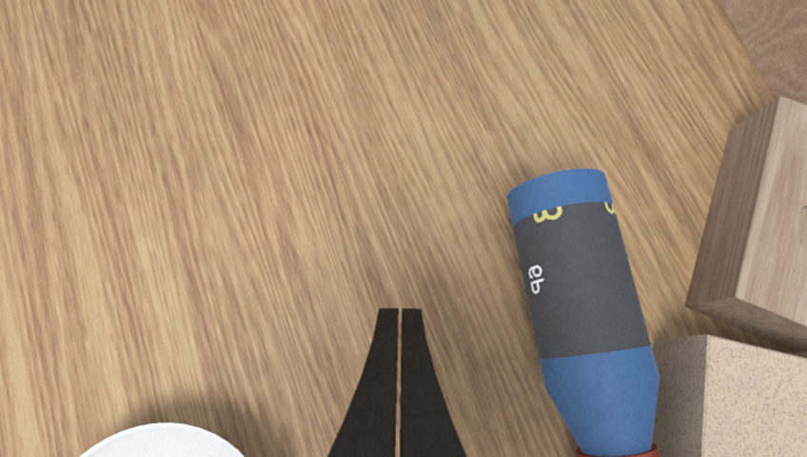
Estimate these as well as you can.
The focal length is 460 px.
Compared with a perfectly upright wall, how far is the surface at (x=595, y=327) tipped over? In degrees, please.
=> 74
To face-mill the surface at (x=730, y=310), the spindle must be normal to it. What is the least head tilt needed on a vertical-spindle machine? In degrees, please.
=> 90
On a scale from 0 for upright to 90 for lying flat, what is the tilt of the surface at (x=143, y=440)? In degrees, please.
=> 33
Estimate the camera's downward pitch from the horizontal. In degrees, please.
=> 74
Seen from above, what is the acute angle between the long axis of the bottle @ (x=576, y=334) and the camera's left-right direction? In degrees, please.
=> 83
